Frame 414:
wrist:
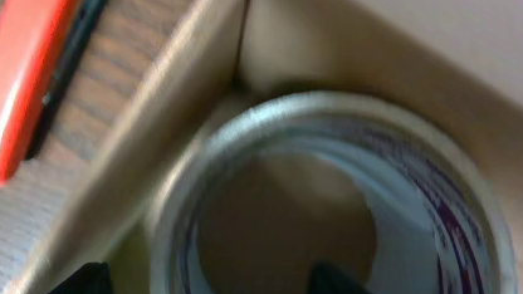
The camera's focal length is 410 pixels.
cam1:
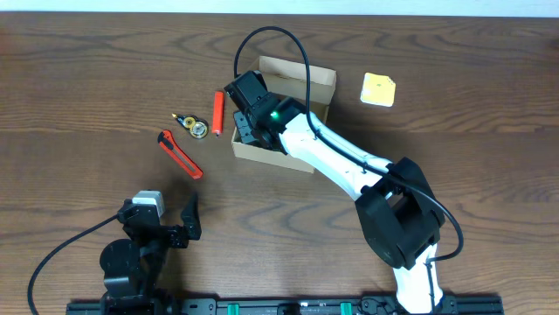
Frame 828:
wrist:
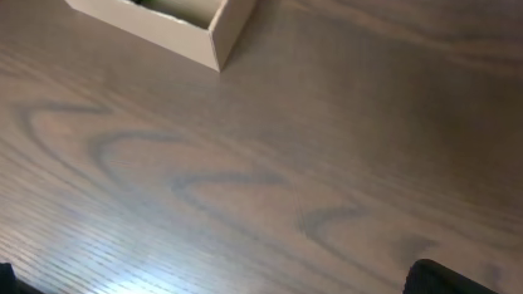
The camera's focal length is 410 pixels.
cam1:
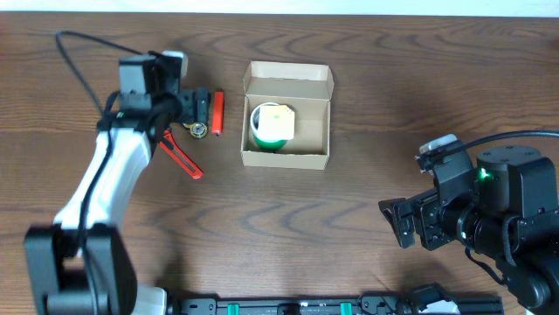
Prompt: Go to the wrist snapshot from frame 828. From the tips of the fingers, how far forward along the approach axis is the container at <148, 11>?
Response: roughly 296 millimetres

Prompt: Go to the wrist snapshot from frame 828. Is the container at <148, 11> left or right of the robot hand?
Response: left

